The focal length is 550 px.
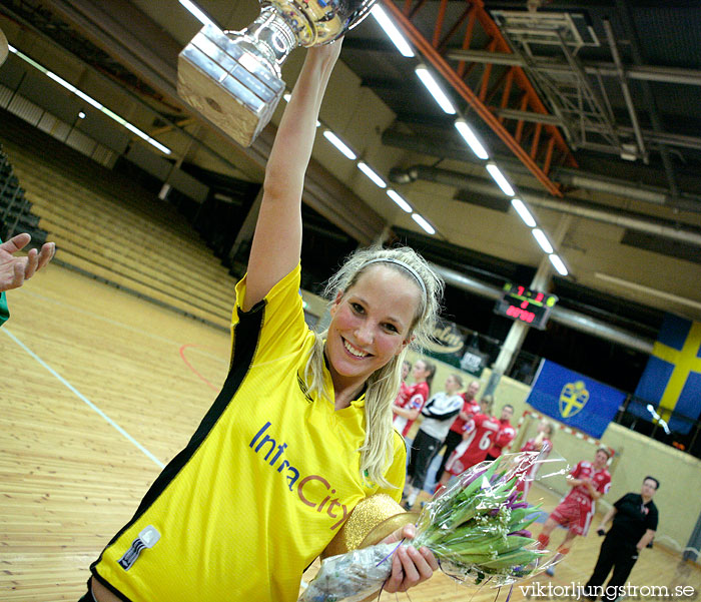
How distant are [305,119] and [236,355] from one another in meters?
0.57

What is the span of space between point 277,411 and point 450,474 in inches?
269

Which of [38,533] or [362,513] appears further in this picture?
[38,533]

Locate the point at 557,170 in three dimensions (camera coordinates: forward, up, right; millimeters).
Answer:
(12383, 2922, 4642)

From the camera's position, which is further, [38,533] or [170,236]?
[170,236]

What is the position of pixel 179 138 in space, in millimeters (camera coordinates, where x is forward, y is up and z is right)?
(23500, 6911, -7273)

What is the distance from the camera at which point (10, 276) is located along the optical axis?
5.36ft

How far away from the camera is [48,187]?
15.2 metres

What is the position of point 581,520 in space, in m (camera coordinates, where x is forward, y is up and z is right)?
(5.65, -2.25, 2.36)

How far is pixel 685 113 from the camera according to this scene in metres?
9.83

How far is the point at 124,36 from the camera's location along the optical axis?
33.4ft

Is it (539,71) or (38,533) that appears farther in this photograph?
(539,71)

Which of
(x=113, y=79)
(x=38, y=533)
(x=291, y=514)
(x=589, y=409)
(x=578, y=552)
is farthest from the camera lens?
(x=113, y=79)

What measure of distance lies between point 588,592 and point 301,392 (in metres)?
6.34

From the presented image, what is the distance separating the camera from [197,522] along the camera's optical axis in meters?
1.13

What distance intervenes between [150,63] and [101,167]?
10.7 meters

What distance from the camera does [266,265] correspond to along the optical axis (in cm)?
127

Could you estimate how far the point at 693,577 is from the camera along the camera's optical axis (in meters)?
9.97

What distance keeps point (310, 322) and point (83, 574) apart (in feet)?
37.8

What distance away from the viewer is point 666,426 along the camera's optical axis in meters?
12.7

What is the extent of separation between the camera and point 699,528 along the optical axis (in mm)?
11578

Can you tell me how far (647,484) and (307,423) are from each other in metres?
6.08

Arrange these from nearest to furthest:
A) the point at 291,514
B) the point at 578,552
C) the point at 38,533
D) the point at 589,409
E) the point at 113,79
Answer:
1. the point at 291,514
2. the point at 38,533
3. the point at 578,552
4. the point at 589,409
5. the point at 113,79
